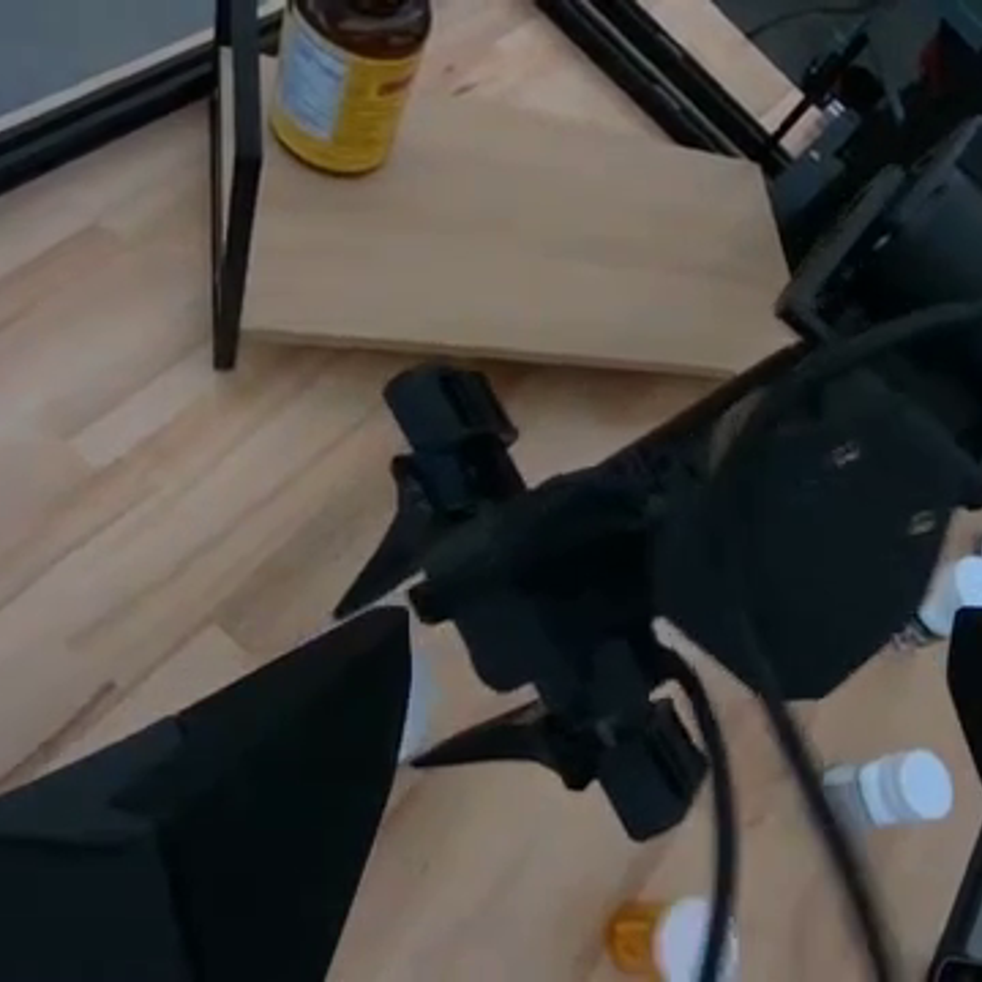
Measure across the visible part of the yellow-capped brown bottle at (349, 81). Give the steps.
Physical size ≈ 7.1 cm
Endpoints: (278, 69), (410, 92)
Apparent size = √((410 - 278)² + (92 - 69)²) = 134 px
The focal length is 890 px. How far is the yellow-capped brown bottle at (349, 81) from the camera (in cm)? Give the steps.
Distance = focal length × physical size / apparent size = 890 × 7.1 / 134 = 47.2 cm
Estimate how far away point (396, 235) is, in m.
0.534
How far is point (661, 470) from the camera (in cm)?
27.8
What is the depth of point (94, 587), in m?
0.435
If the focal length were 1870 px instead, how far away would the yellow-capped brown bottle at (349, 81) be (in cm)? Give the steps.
Distance = focal length × physical size / apparent size = 1870 × 7.1 / 134 = 99.1 cm
